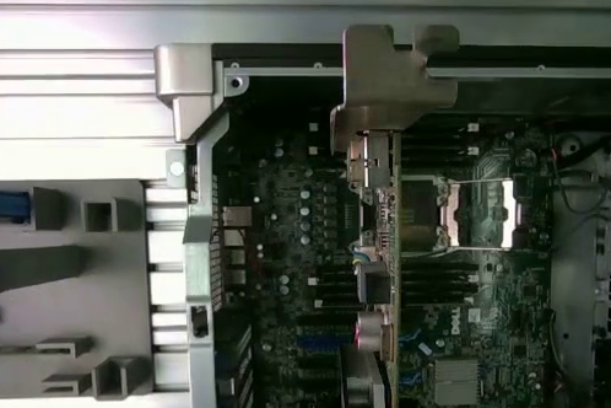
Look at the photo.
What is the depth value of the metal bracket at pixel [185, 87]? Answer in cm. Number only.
28.8
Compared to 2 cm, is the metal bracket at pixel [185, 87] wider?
Yes.
